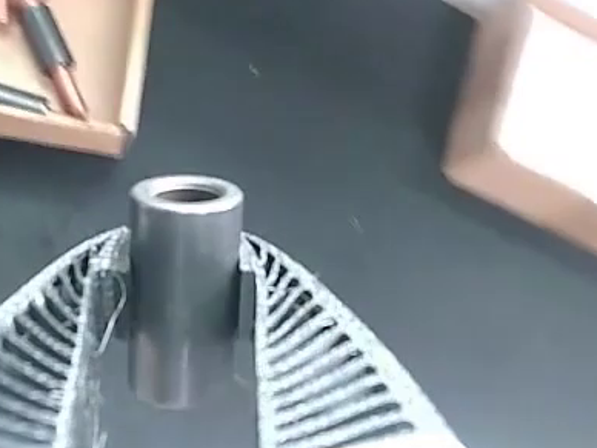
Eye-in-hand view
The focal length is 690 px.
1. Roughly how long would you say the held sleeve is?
4.4 cm
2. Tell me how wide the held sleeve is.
2.0 cm
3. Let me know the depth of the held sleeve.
12.6 cm
